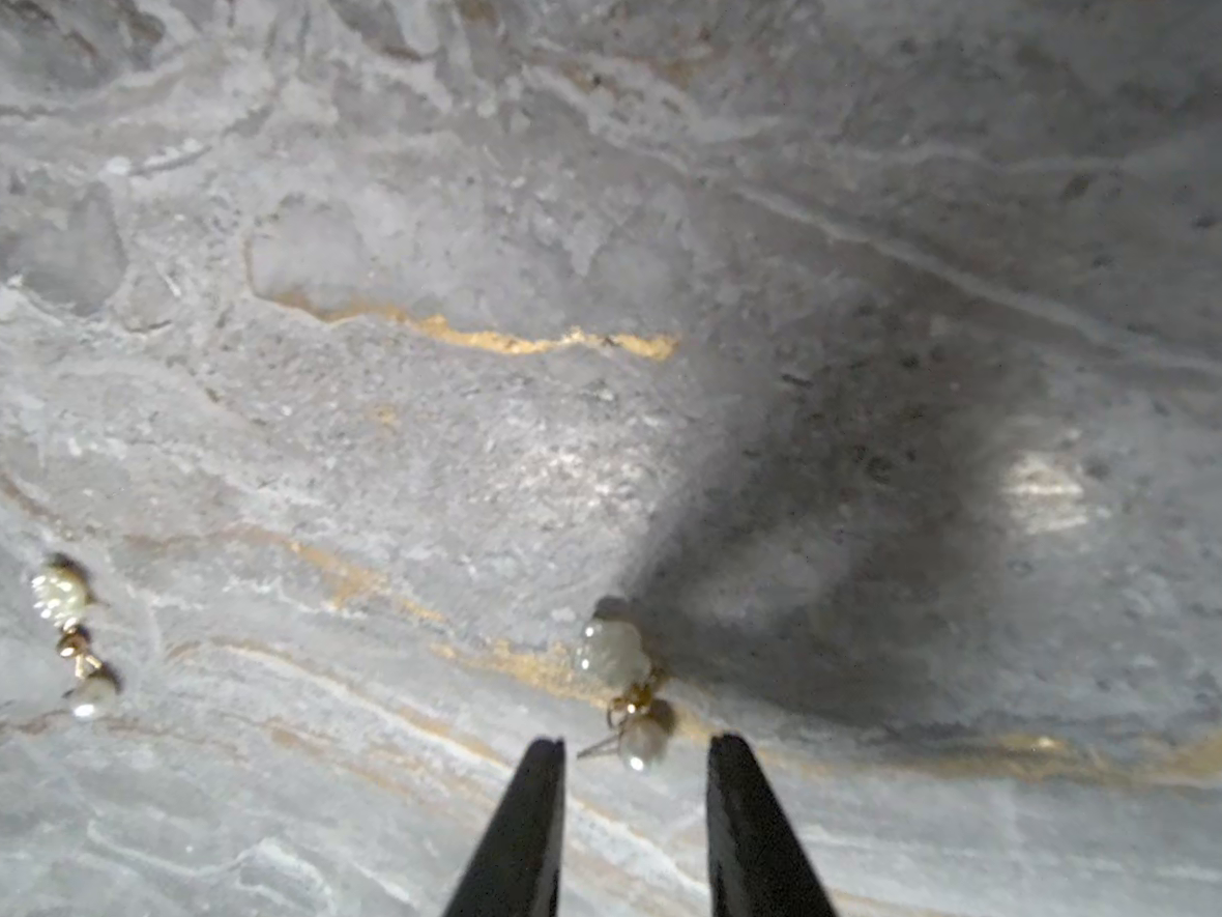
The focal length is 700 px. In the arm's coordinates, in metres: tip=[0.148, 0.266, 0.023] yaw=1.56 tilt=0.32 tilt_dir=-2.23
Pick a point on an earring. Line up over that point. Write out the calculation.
Earring: pixel (614, 647)
Where the gripper would land: (677, 688)
Gap right in the image ~ -0.010 m
Gap up in the image ~ 0.006 m
Image right, in the arm's axes = (cos(yaw), sin(yaw)) = (cos(1.56), sin(1.56)) = (0.011, 1.000)
Image up, in the arm's axes = (-sin(yaw), cos(yaw)) = (-1.000, 0.011)
Move = gap right * image right + gap up * image up = -0.010 * (0.011, 1.000) + 0.006 * (-1.000, 0.011) = (-0.006, -0.010) m
New position = tip + move = (0.148, 0.266) + (-0.006, -0.010) = (0.142, 0.256) m
Distance to move = sqrt((-0.006)**2 + (-0.010)**2) = 0.012 m
Lined up before the move (within 0.02 m)? 0.012 < 0.02, so yes
